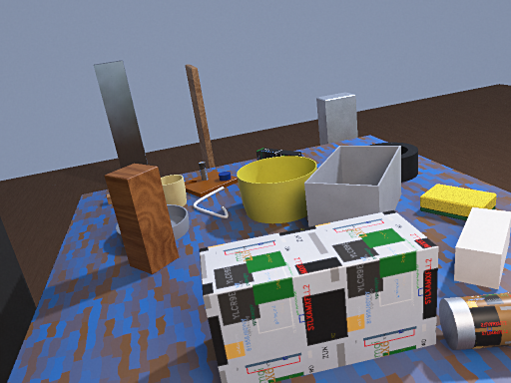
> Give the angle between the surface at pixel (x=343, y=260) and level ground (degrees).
1
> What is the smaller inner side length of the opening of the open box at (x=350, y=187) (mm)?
101
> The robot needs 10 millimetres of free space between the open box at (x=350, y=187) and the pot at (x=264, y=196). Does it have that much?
yep
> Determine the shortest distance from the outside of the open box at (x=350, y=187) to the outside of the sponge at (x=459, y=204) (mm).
38
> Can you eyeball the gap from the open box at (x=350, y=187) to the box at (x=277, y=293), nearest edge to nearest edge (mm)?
118
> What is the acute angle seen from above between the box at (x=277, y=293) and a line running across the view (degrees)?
9
